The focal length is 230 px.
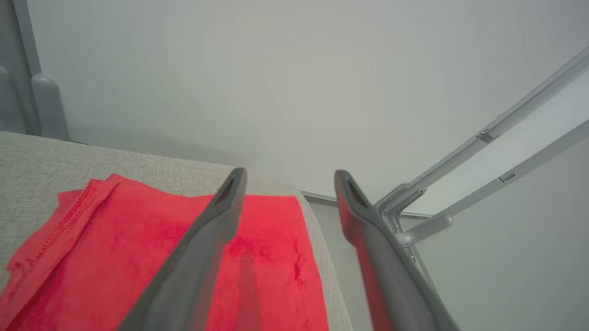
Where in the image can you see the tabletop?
[36,161]

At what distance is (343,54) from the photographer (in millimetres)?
433

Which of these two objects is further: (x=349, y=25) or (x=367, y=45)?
(x=367, y=45)

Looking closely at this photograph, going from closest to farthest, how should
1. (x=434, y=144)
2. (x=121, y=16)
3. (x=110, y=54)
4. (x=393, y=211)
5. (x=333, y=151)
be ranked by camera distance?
(x=121, y=16) < (x=110, y=54) < (x=333, y=151) < (x=434, y=144) < (x=393, y=211)

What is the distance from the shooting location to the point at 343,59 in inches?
17.38

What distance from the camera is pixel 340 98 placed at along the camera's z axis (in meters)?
0.509

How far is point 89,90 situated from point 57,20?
124mm

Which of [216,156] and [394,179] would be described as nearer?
[216,156]

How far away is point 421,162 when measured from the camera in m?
0.760

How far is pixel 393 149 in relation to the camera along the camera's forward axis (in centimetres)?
67.7

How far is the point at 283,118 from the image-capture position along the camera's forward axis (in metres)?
0.526

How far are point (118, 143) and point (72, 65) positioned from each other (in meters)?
0.189

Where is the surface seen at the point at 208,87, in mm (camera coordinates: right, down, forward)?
(-167, -150, 441)

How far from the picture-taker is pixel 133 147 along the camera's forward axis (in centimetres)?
52.1

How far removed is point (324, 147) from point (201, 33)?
388 millimetres

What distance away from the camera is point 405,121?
1.942 feet

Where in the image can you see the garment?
[115, 239]

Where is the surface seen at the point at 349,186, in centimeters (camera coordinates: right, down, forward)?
(2.4, 1.0, 9.3)

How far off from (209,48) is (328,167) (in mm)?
454
